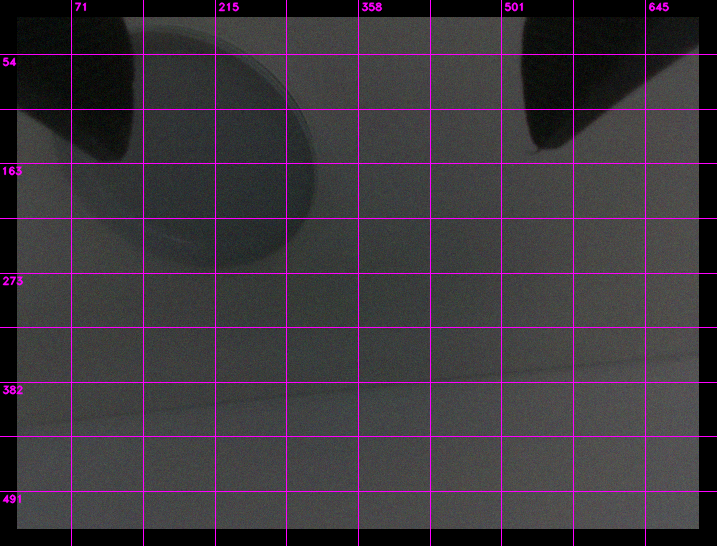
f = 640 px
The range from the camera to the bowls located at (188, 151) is 48.0 cm.
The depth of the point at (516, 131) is 44.5 cm.
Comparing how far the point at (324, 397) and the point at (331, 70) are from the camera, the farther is the point at (324, 397).
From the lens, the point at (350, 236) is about 52.0 cm away.
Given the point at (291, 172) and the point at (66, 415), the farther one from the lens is the point at (66, 415).
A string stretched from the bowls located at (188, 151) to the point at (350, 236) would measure 14.1 cm.
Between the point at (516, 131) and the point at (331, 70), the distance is 13.3 cm.
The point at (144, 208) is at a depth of 51.9 cm.
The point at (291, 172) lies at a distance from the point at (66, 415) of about 43.5 cm.
